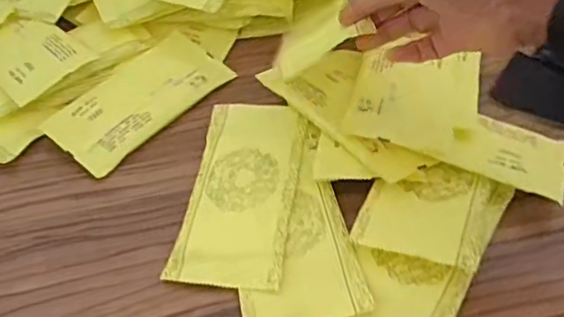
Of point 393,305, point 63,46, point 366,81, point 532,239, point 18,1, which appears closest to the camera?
point 393,305

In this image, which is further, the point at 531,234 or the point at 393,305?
the point at 531,234

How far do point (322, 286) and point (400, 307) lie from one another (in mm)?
53

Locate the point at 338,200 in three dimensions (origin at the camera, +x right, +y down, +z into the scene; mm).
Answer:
(44, 32, 440)

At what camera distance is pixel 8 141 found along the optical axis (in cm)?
50.7

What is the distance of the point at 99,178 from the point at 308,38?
0.229 metres

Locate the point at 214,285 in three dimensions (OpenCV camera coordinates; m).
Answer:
(-0.047, 0.089, 0.396)

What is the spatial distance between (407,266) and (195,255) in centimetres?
15.0

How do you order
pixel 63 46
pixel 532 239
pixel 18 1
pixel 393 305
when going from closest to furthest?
pixel 393 305
pixel 532 239
pixel 63 46
pixel 18 1

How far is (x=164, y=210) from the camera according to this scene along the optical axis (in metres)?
0.459

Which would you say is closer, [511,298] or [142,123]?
[511,298]

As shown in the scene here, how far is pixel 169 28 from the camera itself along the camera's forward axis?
598mm

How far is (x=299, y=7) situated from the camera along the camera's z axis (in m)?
0.595

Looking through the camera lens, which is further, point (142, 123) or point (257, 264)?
point (142, 123)

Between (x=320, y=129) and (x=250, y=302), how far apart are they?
0.517ft

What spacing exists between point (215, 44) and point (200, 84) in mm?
66

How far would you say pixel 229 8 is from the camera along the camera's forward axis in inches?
23.12

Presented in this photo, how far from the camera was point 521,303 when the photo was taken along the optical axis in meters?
0.378

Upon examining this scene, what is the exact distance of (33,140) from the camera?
50.9 centimetres

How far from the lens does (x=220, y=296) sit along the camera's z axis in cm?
39.3

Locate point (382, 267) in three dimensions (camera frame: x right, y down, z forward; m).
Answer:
(0.069, 0.075, 0.394)

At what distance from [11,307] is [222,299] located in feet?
0.498

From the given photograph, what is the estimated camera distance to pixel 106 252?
1.411 feet
